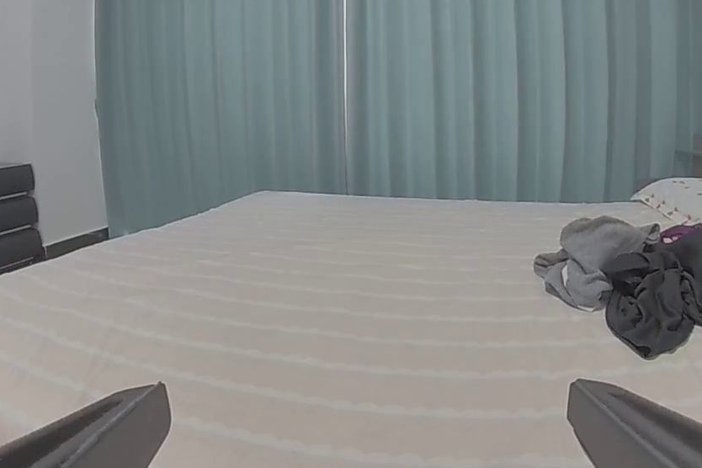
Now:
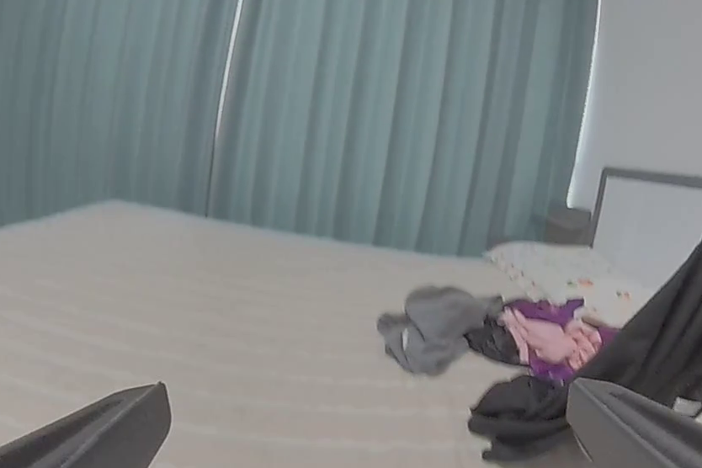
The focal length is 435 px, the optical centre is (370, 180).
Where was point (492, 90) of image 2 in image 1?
[614, 24]
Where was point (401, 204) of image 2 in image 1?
[540, 158]
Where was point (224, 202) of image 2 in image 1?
[363, 179]
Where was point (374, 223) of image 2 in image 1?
[516, 180]
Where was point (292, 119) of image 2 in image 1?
[417, 87]
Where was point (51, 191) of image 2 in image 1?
[199, 194]
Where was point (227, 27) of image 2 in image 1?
[338, 11]
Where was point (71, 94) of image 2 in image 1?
[203, 102]
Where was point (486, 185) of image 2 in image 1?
[624, 124]
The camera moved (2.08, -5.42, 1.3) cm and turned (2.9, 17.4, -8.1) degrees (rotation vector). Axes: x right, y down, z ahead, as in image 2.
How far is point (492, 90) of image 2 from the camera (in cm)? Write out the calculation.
In image 1: (614, 24)
Lens distortion: too large to triangulate
Estimated depth ≈ 196.9 cm
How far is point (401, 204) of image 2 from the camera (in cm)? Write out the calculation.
In image 1: (540, 158)
Lens distortion: too large to triangulate
Estimated depth ≈ 199.1 cm
